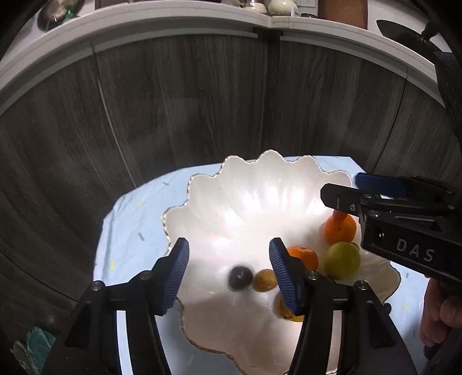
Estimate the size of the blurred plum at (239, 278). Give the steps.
Physical size ~ 2.8 cm
Edges: (227, 278), (253, 278)
Apparent size = 253 - 227 = 26 px
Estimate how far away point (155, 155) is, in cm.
34.9
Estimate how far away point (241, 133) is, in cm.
51.8
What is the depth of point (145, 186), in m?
0.304
